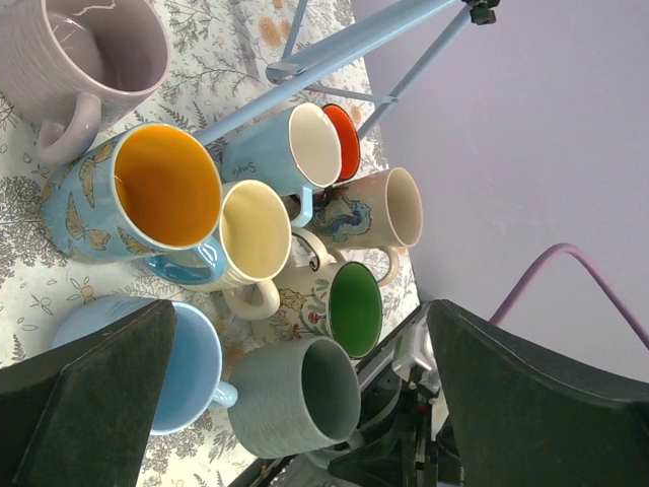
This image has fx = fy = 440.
- If the blue-handled mug at column 139, row 188 got shoved away from the light blue mug at column 282, row 152, would it move to the right from the camera's view?
- no
- Which direction should a lid resting on the light blue mug at column 282, row 152 be shifted in the image to cover the blue-handled mug at column 139, row 188 instead, left or right?
- left
- If the beige mug at column 369, row 218 were moved to the opposite side of the gripper, would it then be to the left of the gripper from the camera's view?
- yes
